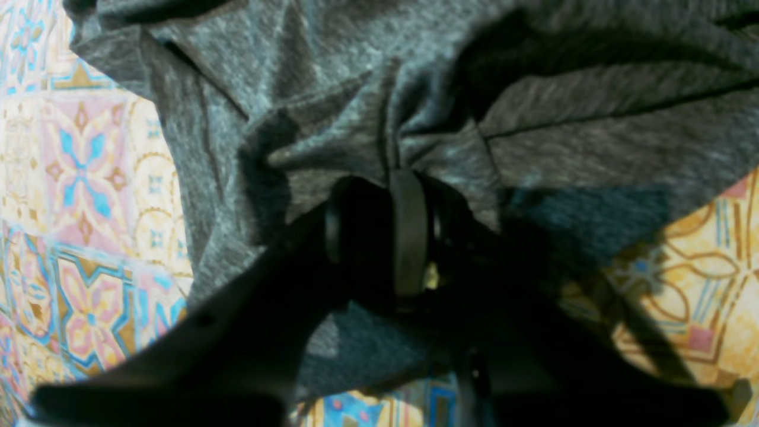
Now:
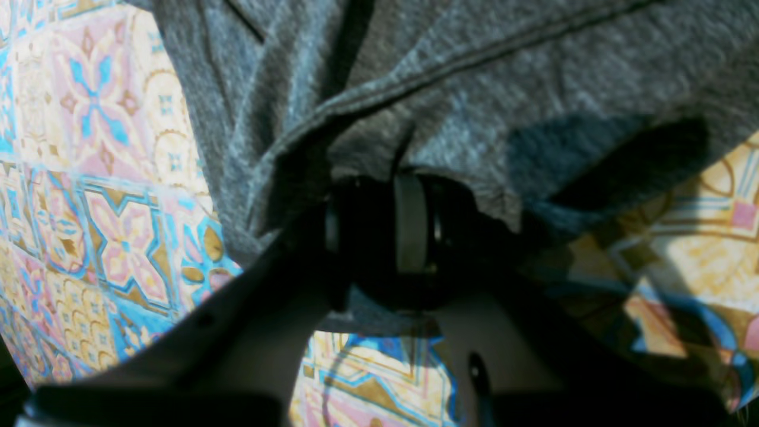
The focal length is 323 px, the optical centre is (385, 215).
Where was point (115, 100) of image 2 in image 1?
[103, 175]
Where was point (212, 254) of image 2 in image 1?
hidden
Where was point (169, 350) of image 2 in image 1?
on the gripper
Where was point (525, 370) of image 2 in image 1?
on the gripper
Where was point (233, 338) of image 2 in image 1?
on the gripper
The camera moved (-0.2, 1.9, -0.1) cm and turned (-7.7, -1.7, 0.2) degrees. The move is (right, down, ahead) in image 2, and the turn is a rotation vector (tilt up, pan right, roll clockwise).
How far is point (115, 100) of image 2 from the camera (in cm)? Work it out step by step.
Match in image 1: (103, 175)
Lens distortion: small
Corrected for the turn = (103, 175) rotated by (7.7, 1.7, -0.2) degrees = (112, 132)
Parallax in y = 132 - 100 = 32 px
Pixels from centre = 132 - 215 = -83 px
Depth = (focal length * move down - pixels from centre * move ahead) / parallax = (323 * 1.9 - (-83) * (-0.1)) / 32 = (613.7 - 8.3) / 32 = 605.4 / 32 = 18.9 cm
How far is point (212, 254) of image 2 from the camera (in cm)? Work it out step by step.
Match in image 1: hidden, so can't triangulate
Depth: about 17.9 cm
